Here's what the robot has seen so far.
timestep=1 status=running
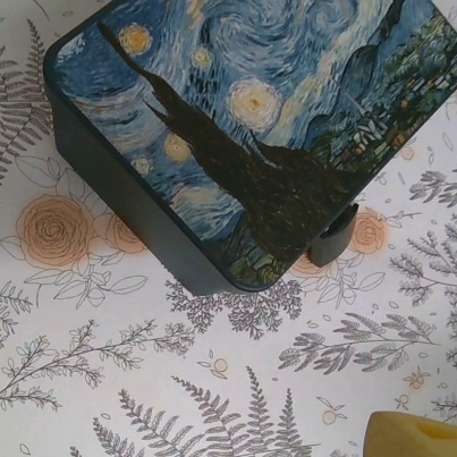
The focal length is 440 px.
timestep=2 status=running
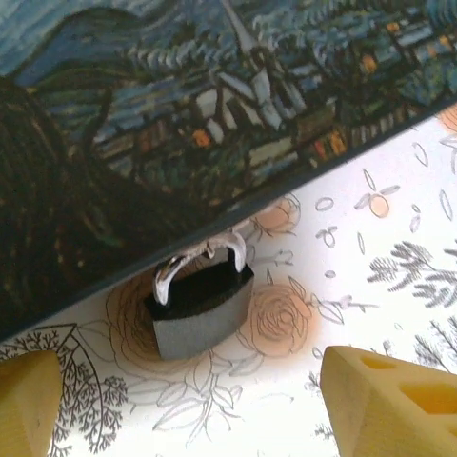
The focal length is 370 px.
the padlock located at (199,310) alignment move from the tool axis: right by 0.00 meters and up by 0.01 meters
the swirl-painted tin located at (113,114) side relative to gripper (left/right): left
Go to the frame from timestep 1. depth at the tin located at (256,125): 0.18 meters
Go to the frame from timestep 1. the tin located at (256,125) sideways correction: right by 0.03 meters
